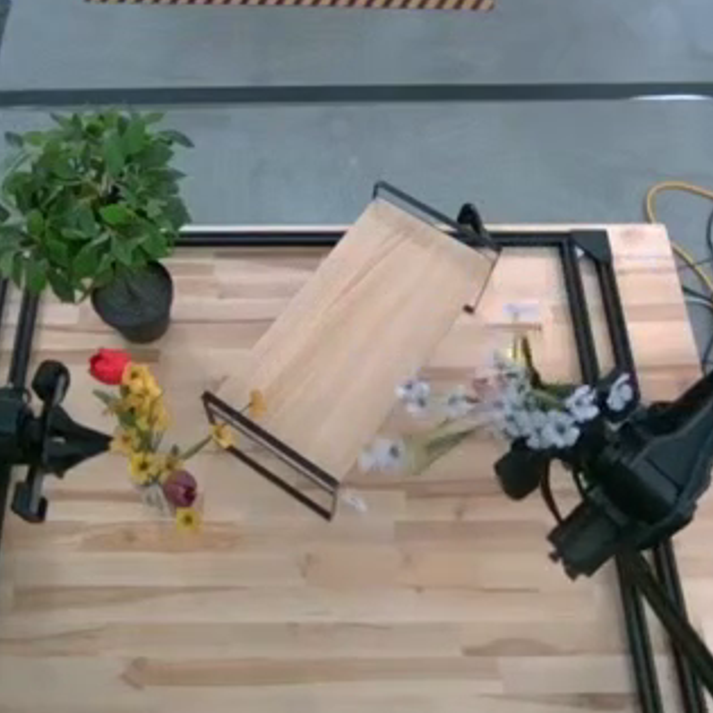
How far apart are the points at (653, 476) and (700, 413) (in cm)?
7.5
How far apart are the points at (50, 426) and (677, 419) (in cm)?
74.2
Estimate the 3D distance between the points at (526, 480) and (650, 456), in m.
0.164
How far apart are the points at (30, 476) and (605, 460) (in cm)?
62.6
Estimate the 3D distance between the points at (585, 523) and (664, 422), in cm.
24.0
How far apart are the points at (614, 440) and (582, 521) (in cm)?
9.6
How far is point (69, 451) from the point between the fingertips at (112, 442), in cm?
4.9
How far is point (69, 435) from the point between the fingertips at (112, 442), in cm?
5.2
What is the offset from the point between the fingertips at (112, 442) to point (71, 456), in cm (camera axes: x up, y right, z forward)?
-1.7, -4.9, 0.6
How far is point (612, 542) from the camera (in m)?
0.716
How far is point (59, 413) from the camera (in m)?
0.842
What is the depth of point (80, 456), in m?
0.842
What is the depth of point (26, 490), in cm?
78.4
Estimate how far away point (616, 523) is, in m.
0.706
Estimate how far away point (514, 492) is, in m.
0.803
